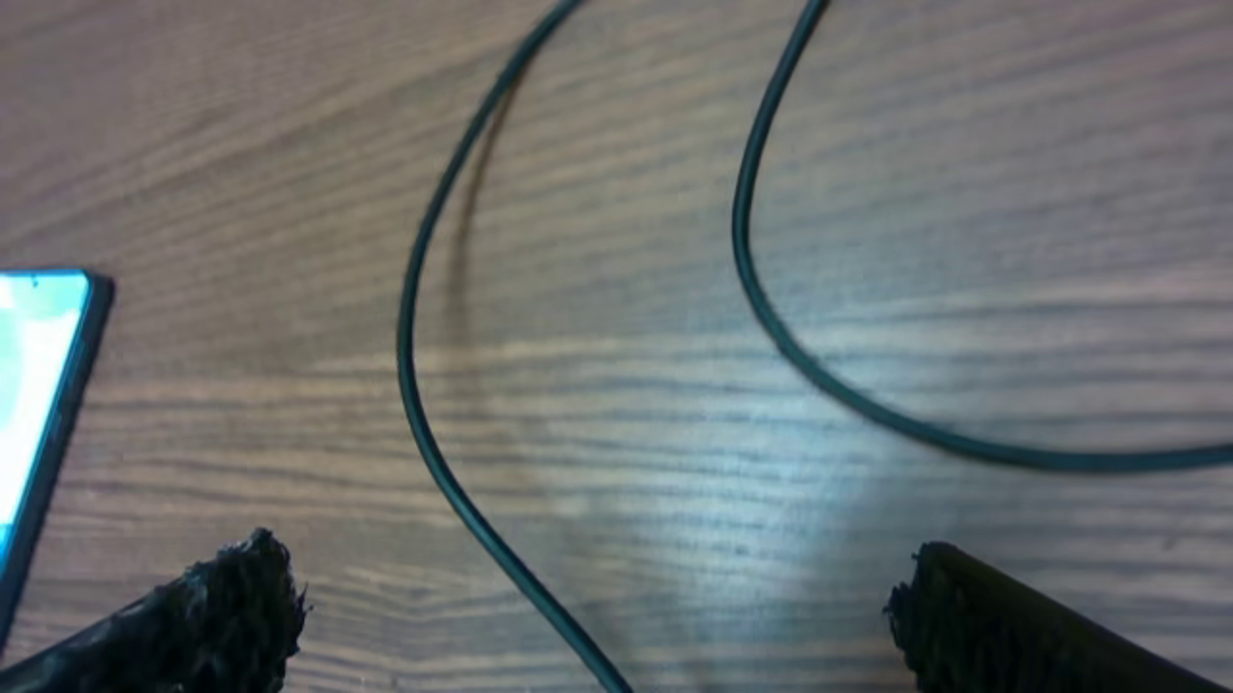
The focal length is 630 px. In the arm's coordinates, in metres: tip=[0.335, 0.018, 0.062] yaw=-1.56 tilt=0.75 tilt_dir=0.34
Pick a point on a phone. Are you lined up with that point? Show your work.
Phone: pixel (52, 299)
Where the gripper would land if it went straight down: (691, 550)
Gap right in the image ≈ -0.263 m
Gap up in the image ≈ 0.093 m
Image right, in the arm's axes = (cos(yaw), sin(yaw)) = (cos(-1.56), sin(-1.56)) = (0.011, -1.000)
Image up, in the arm's axes = (-sin(yaw), cos(yaw)) = (1.000, 0.011)
Move = gap right × image right + gap up × image up = -0.263 × (0.011, -1.000) + 0.093 × (1.000, 0.011) = (0.090, 0.264) m
Goal = tip + move = (0.335, 0.018) + (0.090, 0.264) = (0.425, 0.282) m
Length of the move = √(0.090² + 0.264²) = 0.279 m
Lined up (within 0.02 m)? 0.279 ≥ 0.02, so no
